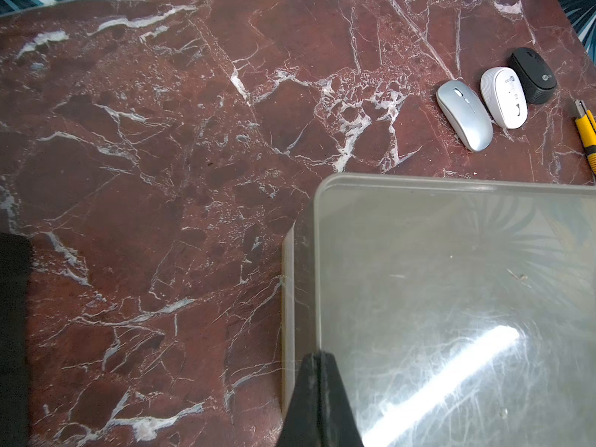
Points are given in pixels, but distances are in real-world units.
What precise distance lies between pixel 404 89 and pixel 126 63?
375mm

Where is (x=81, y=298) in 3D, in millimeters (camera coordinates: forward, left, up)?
(282, 225, -73)

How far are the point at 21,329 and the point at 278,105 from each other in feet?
1.148

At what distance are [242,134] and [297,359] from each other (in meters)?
0.259

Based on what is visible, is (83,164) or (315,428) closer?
(315,428)

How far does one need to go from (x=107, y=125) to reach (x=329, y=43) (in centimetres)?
30.8

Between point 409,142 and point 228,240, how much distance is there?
285 mm

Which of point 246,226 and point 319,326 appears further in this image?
point 246,226

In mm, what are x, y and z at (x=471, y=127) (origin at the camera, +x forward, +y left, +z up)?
(352, -258, 135)

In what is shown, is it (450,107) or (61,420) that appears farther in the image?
(450,107)

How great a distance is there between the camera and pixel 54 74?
1.020 feet

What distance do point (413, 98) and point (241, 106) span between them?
10.12 inches

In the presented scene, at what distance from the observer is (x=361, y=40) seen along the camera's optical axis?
0.373 meters

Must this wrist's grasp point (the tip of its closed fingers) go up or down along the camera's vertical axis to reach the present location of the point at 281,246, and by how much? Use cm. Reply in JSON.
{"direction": "up", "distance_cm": 2.3}

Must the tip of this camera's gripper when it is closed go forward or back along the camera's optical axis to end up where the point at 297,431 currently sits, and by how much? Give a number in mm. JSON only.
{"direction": "back", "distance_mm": 33}

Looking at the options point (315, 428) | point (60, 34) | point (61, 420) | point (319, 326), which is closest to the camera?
point (315, 428)

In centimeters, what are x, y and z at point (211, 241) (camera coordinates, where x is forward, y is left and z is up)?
(30.5, 10.0, -2.0)

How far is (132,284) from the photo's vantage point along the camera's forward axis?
28.9 cm

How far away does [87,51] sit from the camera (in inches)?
12.57

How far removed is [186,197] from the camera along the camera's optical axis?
12.16 inches

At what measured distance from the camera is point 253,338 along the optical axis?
0.968 feet

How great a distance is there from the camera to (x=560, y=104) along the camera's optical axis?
414 millimetres

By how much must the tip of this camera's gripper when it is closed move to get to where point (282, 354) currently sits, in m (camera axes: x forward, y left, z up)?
(0.202, 0.025, -0.093)

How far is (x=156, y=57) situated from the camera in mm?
329

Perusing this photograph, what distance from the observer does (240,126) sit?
0.330m

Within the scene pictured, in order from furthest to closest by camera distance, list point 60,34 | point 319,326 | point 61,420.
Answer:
point 60,34 > point 61,420 > point 319,326

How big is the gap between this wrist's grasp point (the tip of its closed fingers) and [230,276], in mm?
224
